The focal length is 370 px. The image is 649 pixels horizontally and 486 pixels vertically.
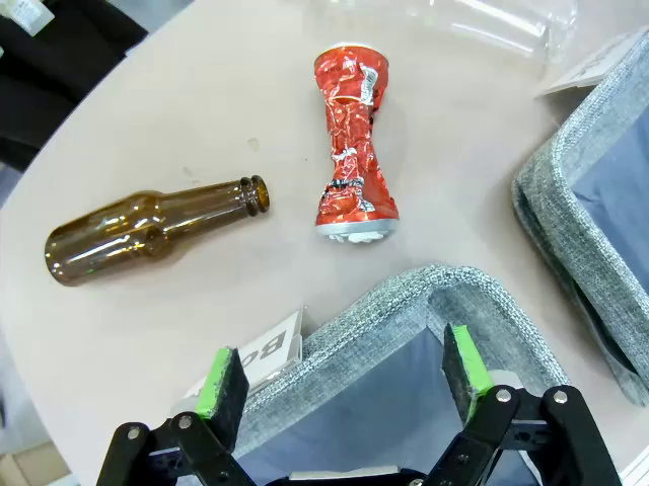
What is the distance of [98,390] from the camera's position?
27.6cm

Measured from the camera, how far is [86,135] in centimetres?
30.3

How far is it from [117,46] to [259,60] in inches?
23.56

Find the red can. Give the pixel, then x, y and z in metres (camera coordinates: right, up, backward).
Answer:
[352, 141], at (0.016, 0.063, -0.211)

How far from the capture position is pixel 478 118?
0.803 ft

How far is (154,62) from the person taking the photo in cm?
29.8

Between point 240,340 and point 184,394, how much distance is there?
2.75 inches

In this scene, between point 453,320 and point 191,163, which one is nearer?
point 453,320

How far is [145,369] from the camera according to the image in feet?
0.88

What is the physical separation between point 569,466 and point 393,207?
17.2 cm

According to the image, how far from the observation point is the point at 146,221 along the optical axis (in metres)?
0.23

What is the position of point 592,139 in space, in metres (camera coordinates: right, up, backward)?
(0.201, 0.082, -0.215)

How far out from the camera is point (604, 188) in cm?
21.9

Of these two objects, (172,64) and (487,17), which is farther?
(172,64)

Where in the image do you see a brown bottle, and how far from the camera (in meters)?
(143, 229), 0.234 meters

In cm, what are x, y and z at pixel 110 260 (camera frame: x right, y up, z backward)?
(-16.0, -0.9, -24.2)

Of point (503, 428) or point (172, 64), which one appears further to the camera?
point (172, 64)

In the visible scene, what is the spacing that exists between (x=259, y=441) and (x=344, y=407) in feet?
0.23

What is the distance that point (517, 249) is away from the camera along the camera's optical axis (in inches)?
9.14
